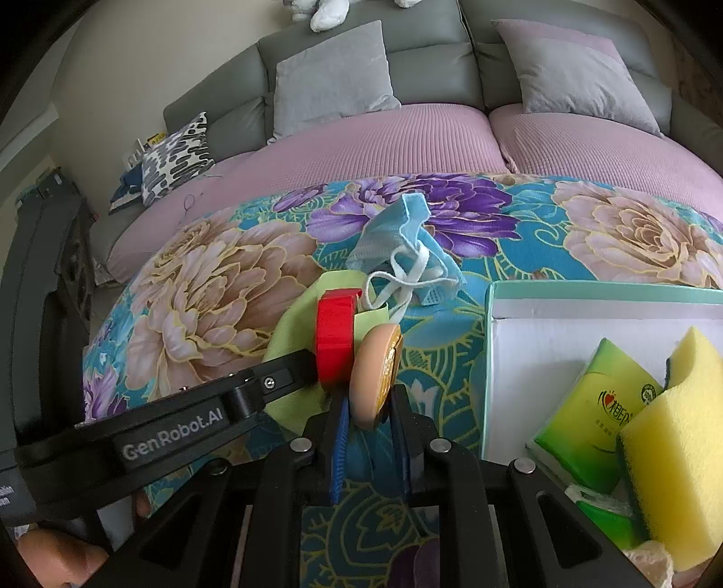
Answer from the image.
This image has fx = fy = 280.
Is the black-and-white patterned cushion at <179, 156> nearer to the camera than the tan padded disc at <377, 375>, or the other way round?
the tan padded disc
Which is further into the scene, the spot at pixel <453, 407> or the spot at pixel <353, 418>?
the spot at pixel <453, 407>
Depth of the spot at pixel <506, 101> from the viewer (m)?
around 0.54 meters
Estimate the real-world distance between the black-and-white patterned cushion at <179, 156> and the spot at pixel <299, 227>. (in m)
around 1.06 meters
What's the depth of the green tissue pack at <595, 406> in this frame (m)?
around 0.08 meters
Any idea how far the tan padded disc at <377, 375> is from the green tissue pack at <595, 406> (m)?
around 0.09 meters
Could you check if the spot at pixel <539, 410> is closer to the camera than 0.28 meters? (yes/no)
yes
Checking: how far is the spot at pixel <404, 302> from my camera right now (m)?
around 0.17 meters
